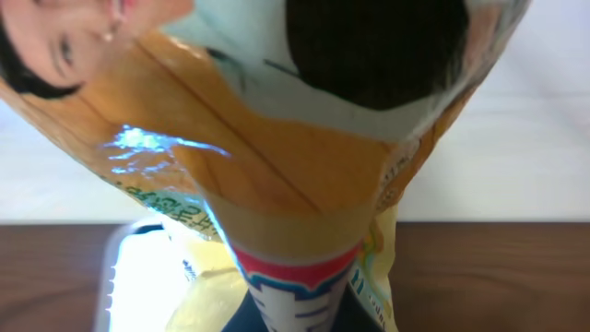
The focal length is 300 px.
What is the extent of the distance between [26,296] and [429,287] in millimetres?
384

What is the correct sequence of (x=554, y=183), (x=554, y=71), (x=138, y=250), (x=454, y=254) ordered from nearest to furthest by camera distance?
1. (x=138, y=250)
2. (x=454, y=254)
3. (x=554, y=183)
4. (x=554, y=71)

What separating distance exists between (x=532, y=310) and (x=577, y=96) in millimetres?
290

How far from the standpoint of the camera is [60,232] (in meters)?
0.329

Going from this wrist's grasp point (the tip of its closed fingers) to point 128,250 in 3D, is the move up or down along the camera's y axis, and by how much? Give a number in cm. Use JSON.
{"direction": "down", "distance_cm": 2.6}

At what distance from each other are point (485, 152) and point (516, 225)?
0.088 m

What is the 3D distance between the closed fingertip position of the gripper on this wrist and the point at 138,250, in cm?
16.0

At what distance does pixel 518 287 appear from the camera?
10.40 inches

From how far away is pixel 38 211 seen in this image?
1.142ft

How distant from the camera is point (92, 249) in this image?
0.315 m

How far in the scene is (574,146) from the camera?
337 millimetres

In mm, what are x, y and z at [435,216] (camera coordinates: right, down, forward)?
(146, 52, 304)

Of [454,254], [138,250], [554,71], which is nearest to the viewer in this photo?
[138,250]

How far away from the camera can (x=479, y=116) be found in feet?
1.230

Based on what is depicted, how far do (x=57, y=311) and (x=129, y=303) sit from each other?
151mm

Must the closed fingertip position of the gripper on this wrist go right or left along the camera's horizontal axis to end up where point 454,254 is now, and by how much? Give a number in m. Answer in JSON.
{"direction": "right", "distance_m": 0.156}

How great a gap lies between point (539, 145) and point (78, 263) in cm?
52.3

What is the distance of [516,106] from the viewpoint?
1.238 feet

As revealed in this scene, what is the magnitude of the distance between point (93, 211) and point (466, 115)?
1.532ft

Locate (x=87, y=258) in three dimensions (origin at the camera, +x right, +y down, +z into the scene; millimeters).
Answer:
(-214, 98, 308)

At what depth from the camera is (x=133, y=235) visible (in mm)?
222

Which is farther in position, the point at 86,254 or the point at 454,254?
the point at 86,254

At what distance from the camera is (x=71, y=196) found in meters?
0.358

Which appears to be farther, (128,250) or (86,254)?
(86,254)

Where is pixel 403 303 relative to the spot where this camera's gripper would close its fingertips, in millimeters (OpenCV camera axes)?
(98, 88, 167)

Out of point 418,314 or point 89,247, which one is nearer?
point 418,314

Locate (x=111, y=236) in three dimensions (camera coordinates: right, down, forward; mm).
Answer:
(-197, 78, 322)
